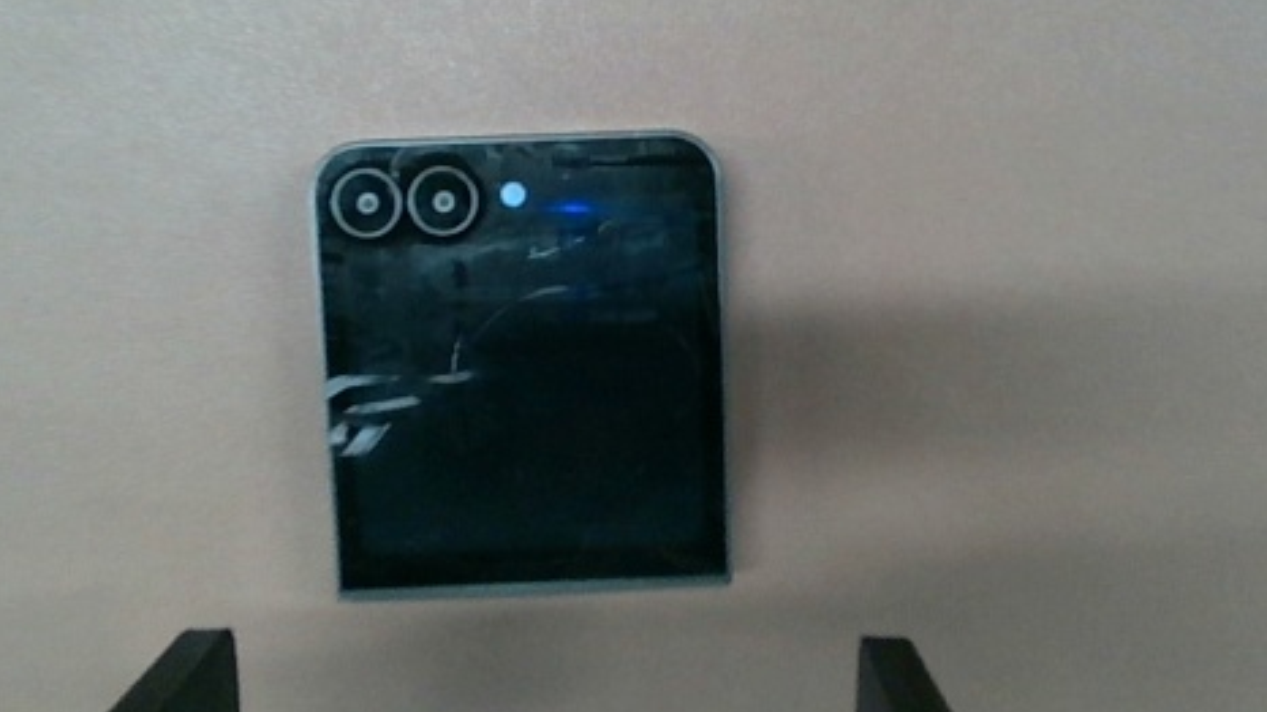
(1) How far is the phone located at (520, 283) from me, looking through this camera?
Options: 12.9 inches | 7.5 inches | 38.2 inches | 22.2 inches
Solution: 7.5 inches
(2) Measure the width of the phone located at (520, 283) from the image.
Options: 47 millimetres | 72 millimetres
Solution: 72 millimetres
